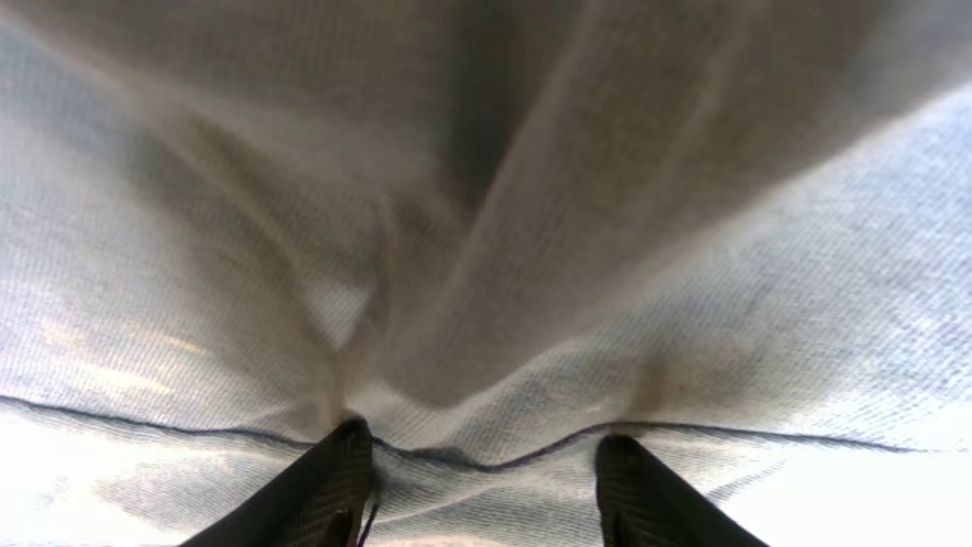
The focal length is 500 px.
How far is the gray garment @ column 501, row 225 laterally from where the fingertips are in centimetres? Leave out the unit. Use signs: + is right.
+0.3
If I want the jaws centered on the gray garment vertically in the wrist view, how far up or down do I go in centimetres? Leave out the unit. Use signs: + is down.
-4.8
